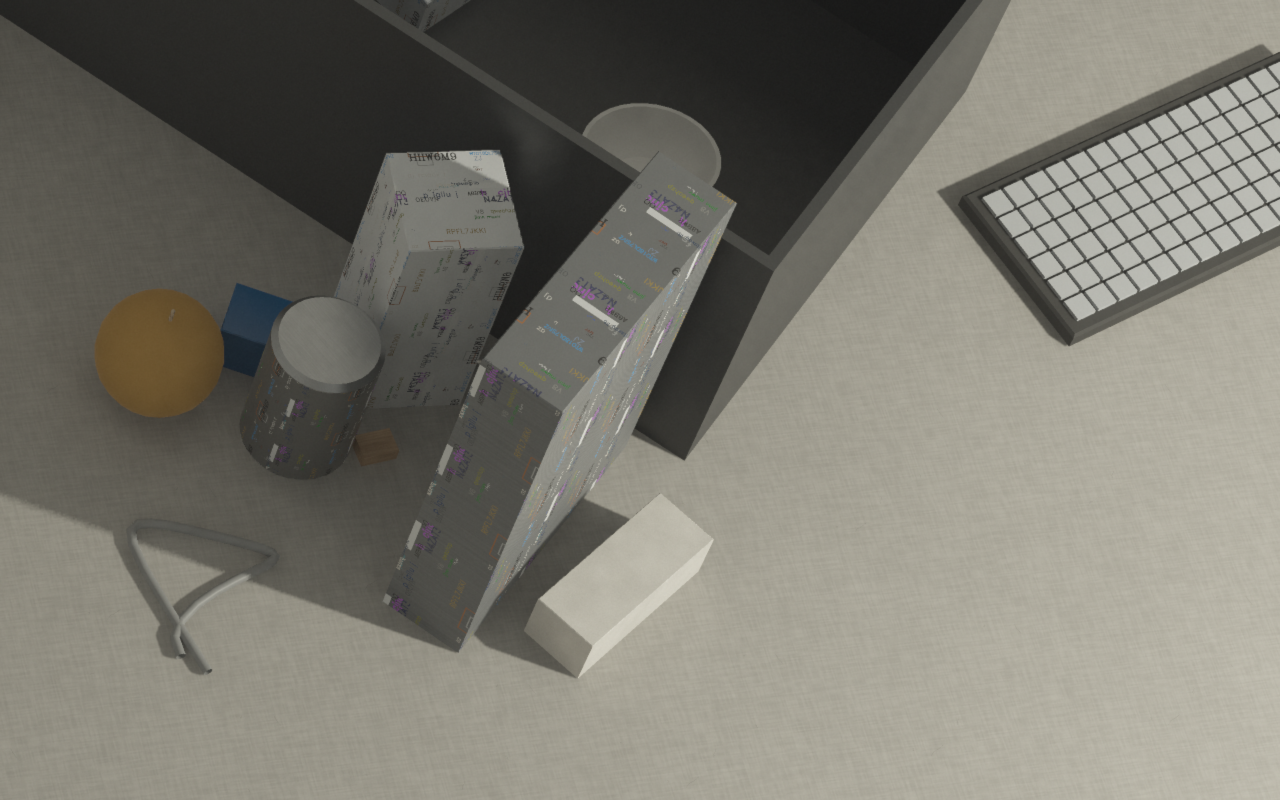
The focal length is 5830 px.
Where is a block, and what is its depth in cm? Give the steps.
Location: (618, 585)
Endpoints: (545, 649), (691, 520)
Size in the image = √((691 − 545)² + (649 − 520)²) = 195 px
True size ≈ 13.0 cm
Depth = focal length × true size / size in the image = 5830 × 13.0 / 195 = 388.7 cm
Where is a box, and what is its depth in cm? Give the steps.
Location: (557, 400)
Endpoints: (406, 617), (705, 182)
Size in the image = √((705 − 406)² + (617 − 182)²) = 528 px
True size ≈ 34.6 cm
Depth = focal length × true size / size in the image = 5830 × 34.6 / 528 = 382.0 cm
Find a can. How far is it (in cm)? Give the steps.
Location: (312, 387)
Endpoints: (281, 475), (344, 300)
Size in the image = √((344 − 281)² + (475 − 300)²) = 186 px
True size ≈ 12.5 cm
Depth = focal length × true size / size in the image = 5830 × 12.5 / 186 = 391.8 cm
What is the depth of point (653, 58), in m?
4.007
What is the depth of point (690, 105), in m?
3.992
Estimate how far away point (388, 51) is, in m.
3.705
